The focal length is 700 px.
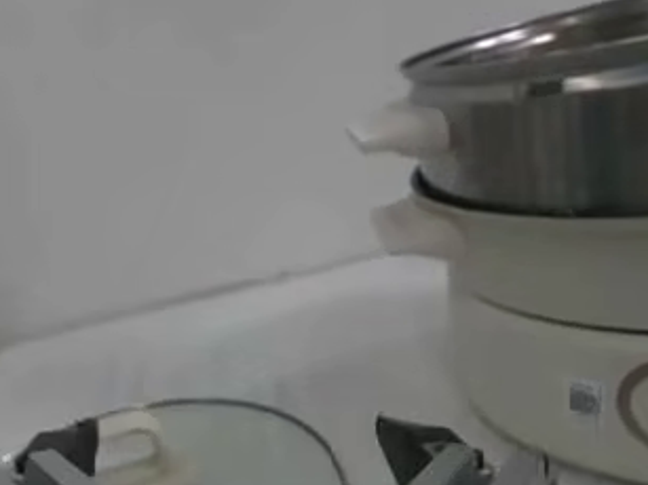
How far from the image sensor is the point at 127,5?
2.221 ft

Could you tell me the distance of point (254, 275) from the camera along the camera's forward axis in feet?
2.54

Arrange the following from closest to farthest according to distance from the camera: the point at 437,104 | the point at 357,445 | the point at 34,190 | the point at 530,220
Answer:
the point at 530,220 < the point at 437,104 < the point at 357,445 < the point at 34,190

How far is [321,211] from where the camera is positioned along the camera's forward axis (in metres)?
0.77

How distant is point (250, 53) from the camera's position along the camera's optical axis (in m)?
0.71

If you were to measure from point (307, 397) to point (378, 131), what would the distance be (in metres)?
0.22

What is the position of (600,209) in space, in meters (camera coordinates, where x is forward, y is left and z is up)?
(0.321, -0.116, 0.014)

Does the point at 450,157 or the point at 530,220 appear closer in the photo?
the point at 530,220

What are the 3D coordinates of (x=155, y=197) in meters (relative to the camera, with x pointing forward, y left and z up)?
(0.733, 0.182, 0.049)

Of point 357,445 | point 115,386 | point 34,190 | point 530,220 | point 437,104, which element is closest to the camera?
point 530,220

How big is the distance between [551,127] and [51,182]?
1.798ft

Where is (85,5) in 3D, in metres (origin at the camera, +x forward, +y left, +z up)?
(0.670, 0.237, 0.238)

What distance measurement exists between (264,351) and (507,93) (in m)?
0.35

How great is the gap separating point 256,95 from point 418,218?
363 millimetres

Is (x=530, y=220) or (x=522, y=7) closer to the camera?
(x=530, y=220)

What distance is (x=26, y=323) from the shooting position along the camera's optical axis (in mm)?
745

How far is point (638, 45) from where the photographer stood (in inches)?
11.53

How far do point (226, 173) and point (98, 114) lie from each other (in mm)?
149

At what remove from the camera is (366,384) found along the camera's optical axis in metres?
0.52

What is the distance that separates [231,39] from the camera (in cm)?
70.4

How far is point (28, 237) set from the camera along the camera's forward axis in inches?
28.36

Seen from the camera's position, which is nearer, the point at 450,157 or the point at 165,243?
the point at 450,157
